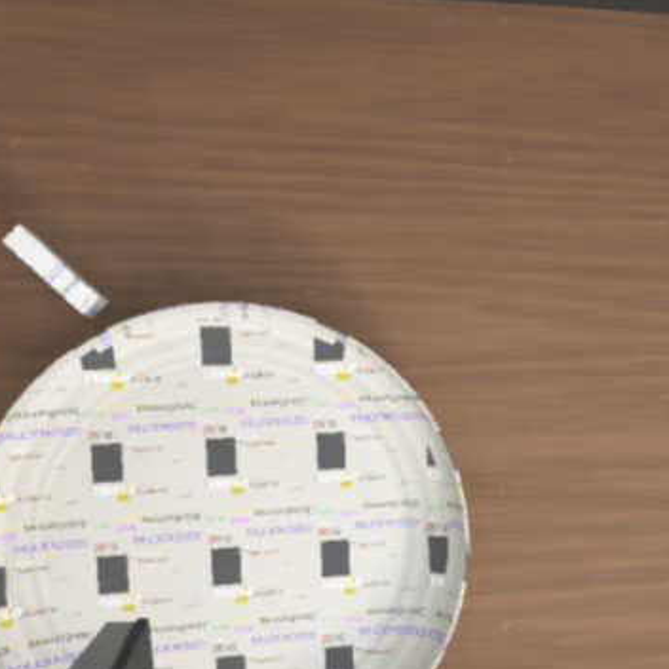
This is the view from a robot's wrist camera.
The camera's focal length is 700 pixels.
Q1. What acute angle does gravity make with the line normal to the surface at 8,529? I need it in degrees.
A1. 26

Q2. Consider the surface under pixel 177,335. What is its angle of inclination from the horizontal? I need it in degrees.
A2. 30

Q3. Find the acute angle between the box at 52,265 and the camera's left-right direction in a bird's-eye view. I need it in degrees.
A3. 43

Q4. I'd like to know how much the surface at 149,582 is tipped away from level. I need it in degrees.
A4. 0

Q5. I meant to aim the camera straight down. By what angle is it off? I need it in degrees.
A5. 7

